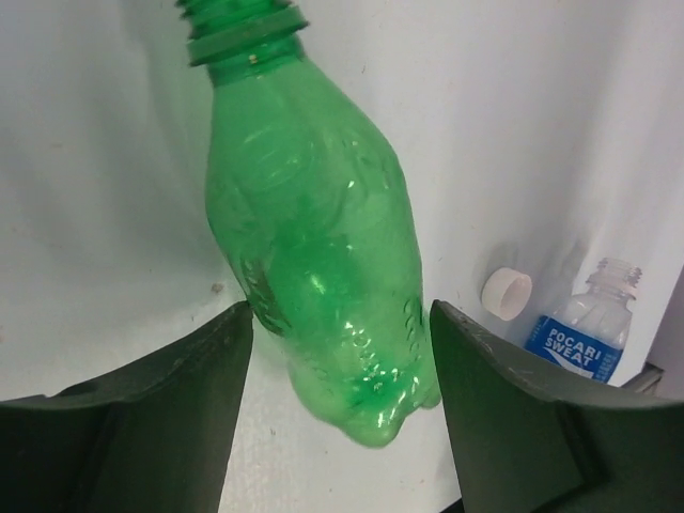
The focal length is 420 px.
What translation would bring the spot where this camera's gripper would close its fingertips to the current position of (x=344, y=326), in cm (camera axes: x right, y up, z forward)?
(0.2, 0.1, -4.6)

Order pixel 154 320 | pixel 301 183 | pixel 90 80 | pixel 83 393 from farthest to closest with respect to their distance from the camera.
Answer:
pixel 154 320 > pixel 90 80 > pixel 301 183 > pixel 83 393

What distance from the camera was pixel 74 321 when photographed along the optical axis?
0.439 ft

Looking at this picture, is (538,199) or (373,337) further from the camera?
(538,199)

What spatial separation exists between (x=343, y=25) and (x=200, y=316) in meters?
0.119

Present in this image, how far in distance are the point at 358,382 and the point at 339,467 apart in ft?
0.516

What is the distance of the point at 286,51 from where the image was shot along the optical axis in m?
0.097

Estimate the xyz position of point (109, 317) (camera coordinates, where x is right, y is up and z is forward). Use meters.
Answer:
(-0.079, -0.020, 0.140)

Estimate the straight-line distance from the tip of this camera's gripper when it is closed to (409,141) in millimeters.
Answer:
84

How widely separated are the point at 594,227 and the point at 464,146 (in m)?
0.171

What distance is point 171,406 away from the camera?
82 millimetres

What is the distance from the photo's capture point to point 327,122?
0.093m

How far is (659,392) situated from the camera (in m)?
0.583

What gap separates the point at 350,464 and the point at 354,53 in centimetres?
21.8

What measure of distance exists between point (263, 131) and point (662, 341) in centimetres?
66.9

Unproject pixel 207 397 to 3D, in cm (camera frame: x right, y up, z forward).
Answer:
(-3.4, -3.4, 10.4)

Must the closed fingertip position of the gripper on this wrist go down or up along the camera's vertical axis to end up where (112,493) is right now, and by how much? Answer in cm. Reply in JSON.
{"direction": "down", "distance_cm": 1.9}

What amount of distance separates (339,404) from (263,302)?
36mm

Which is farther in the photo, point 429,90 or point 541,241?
point 541,241

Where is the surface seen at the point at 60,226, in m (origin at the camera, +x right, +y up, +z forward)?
(-0.084, 0.010, 0.122)

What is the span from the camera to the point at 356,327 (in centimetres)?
10.4

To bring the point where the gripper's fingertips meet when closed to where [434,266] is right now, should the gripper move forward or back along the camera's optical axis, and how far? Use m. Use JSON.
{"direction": "forward", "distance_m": 0.074}

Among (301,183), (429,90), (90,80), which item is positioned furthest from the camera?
(429,90)

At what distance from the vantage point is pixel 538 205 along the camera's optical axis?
0.258m

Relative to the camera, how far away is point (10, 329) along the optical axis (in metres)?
0.124

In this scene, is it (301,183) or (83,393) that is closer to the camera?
(83,393)

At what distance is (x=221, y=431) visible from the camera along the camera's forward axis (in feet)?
0.381
